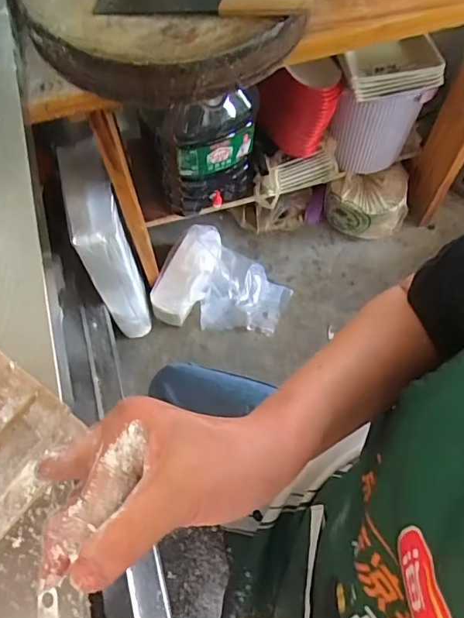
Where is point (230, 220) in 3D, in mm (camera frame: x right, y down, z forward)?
(-6, -263, 1418)

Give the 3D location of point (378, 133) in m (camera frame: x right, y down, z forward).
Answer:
(0.373, -0.449, 1.233)

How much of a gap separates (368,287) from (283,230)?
303mm

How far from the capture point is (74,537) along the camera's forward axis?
0.208 m

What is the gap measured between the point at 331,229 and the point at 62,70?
949 millimetres

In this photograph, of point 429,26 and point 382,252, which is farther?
point 382,252

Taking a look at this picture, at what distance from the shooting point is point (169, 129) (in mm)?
930

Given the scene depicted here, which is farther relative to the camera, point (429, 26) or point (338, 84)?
point (338, 84)

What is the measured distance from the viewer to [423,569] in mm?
229

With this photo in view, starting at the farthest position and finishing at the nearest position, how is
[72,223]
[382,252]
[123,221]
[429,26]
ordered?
[382,252], [123,221], [72,223], [429,26]

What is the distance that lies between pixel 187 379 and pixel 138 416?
52.1 centimetres

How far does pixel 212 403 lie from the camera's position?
69.0cm

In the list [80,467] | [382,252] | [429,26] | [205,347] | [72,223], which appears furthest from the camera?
[382,252]

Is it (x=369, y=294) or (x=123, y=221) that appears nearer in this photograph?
(x=123, y=221)

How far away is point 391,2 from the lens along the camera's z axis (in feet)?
2.489

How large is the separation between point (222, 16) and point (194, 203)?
1.877ft

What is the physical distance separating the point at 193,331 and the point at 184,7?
0.812 metres

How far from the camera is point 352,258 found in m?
1.409

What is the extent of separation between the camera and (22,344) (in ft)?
1.446

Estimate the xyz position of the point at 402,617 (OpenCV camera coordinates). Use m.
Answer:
(0.094, 0.170, 0.280)

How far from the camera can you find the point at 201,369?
76.8 centimetres

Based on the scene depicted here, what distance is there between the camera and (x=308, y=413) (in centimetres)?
27.6

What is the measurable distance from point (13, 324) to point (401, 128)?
111.9 cm
